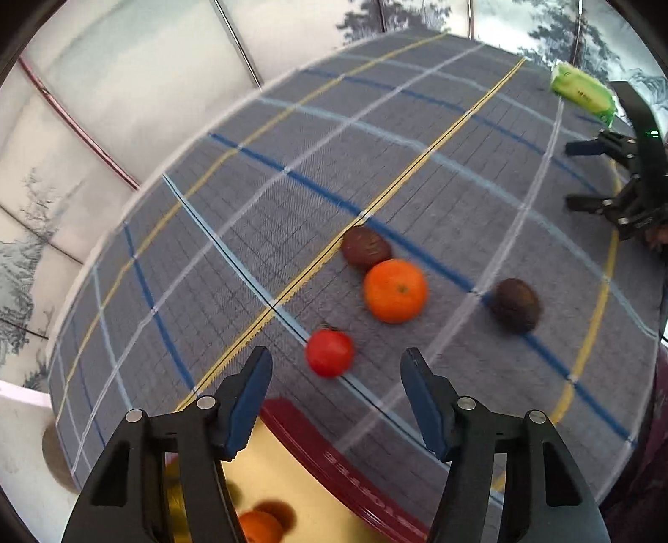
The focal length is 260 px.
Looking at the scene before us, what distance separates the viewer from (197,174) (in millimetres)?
311

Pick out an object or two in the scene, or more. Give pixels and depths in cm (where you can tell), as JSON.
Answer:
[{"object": "red tomato", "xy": [330, 352], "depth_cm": 15.2}, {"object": "red tin", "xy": [334, 458], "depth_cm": 13.3}, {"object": "green pack", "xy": [584, 92]}]

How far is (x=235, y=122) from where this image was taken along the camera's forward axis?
354 millimetres

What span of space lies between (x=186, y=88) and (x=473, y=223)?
31.03 inches

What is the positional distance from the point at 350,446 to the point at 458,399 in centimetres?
11.1

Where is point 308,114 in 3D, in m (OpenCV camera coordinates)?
(-0.035, -0.215, 0.308)

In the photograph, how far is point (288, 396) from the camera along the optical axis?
17.0cm

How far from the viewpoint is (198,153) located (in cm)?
34.0

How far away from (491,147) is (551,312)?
18.2 centimetres

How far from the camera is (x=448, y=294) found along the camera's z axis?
174 millimetres

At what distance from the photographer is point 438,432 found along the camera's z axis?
0.063 meters

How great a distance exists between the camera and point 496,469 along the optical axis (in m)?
0.113

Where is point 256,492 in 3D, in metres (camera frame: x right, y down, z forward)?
(-0.061, 0.170, 0.140)

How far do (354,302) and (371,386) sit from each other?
0.061 metres

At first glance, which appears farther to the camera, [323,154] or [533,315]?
[323,154]

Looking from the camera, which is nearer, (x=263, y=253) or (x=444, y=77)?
(x=263, y=253)

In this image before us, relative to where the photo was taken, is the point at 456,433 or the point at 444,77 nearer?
the point at 456,433

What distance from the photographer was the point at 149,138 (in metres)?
0.532
